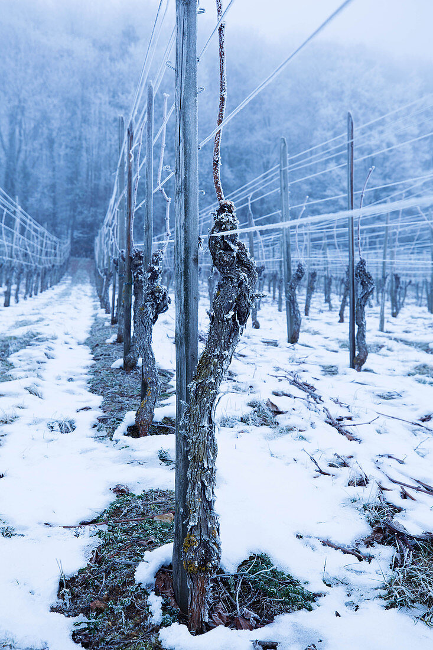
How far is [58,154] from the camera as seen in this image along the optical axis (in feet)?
133

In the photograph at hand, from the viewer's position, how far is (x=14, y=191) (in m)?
38.7

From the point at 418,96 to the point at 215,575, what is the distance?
60.1 meters

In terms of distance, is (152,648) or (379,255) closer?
(152,648)

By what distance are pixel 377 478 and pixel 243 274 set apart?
1.82m

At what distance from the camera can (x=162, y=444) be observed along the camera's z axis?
8.89 ft

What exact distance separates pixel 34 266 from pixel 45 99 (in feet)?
128

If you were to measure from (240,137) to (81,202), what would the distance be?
20629mm

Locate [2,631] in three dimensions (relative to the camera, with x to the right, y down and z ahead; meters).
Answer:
(-0.77, 1.10, 1.23)

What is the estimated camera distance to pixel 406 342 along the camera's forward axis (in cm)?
754

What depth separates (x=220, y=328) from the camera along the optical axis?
1.33 meters

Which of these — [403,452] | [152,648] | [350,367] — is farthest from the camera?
[350,367]

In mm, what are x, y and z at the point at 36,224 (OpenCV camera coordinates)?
(-10545, -5860, 20219)

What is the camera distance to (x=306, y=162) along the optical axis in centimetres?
3912

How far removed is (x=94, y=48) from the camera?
49125mm

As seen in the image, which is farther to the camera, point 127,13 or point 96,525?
point 127,13

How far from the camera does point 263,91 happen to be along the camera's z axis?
48688 mm

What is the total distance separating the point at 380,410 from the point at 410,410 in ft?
1.09

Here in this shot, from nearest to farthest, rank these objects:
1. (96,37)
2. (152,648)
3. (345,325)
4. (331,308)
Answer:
1. (152,648)
2. (345,325)
3. (331,308)
4. (96,37)

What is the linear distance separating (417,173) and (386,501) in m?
45.5

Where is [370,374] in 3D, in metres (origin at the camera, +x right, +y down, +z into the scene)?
(2.16, 0.69, 4.86)

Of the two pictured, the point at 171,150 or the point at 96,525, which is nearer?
the point at 96,525

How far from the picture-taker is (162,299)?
316 cm
